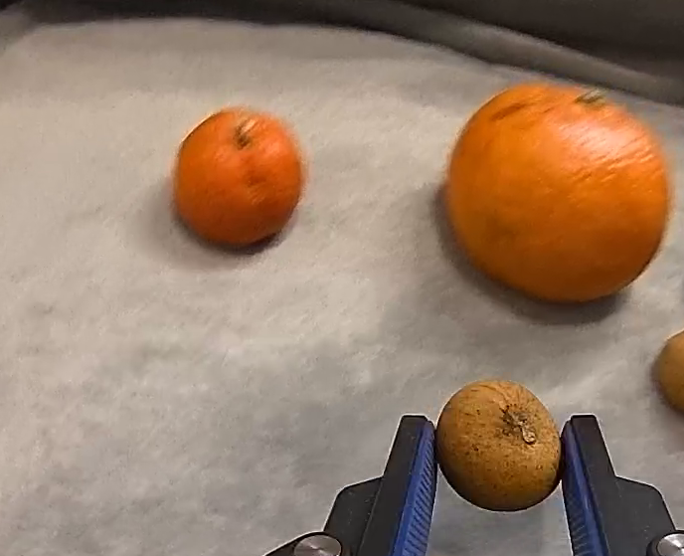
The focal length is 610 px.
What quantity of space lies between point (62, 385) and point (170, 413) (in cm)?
3.1

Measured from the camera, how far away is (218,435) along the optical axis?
0.476 ft

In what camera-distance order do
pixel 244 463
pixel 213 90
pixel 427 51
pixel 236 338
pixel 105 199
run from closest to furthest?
pixel 244 463 → pixel 236 338 → pixel 105 199 → pixel 213 90 → pixel 427 51

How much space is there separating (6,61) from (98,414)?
7.19 inches

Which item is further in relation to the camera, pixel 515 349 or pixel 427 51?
pixel 427 51

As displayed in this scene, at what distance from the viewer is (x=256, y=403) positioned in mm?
152

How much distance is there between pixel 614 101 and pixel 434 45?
96 mm

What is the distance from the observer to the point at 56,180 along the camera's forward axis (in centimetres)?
19.4

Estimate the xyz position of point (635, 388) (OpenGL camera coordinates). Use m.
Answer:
(0.087, -0.034, -0.167)

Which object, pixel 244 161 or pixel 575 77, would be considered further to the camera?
pixel 575 77

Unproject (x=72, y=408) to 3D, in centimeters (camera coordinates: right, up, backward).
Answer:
(-7.1, -3.2, -14.4)

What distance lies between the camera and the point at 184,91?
0.232 m

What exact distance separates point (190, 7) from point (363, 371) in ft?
0.680

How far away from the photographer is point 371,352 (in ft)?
0.547

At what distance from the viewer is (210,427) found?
5.75 inches

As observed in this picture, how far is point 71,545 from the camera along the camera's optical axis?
12.1 centimetres

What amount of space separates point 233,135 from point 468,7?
163mm

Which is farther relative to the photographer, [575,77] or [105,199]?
[575,77]

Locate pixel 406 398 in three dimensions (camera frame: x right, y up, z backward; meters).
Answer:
(0.016, -0.032, -0.158)

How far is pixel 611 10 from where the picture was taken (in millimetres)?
261

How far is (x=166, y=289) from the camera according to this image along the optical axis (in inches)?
6.76

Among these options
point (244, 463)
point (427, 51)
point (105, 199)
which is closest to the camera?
point (244, 463)

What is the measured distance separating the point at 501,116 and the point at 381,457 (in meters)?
0.102
